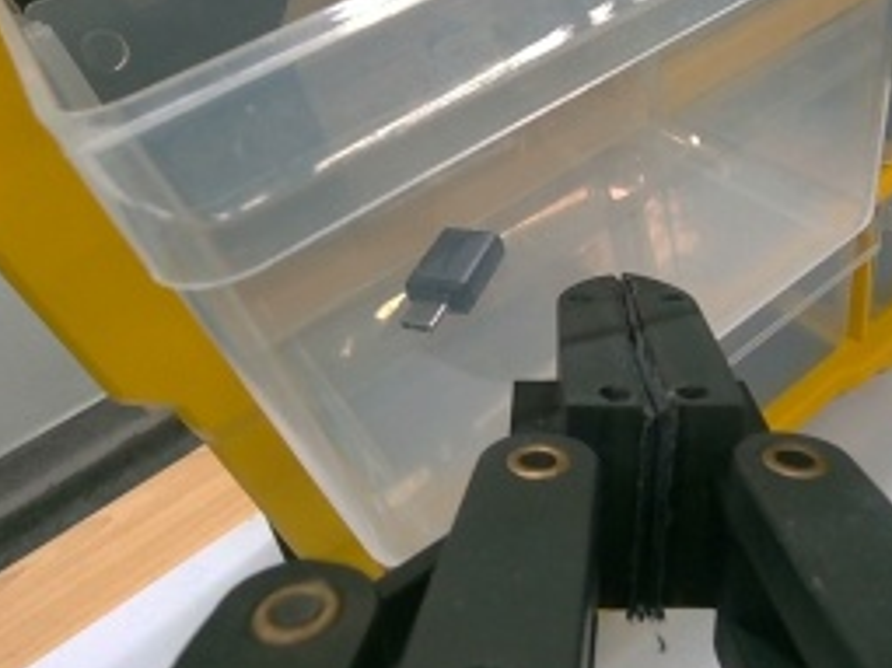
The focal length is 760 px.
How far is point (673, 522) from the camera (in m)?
0.083
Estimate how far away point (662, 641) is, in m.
0.308
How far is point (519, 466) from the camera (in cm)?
7.4
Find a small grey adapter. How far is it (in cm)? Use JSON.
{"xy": [452, 278], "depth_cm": 14.5}
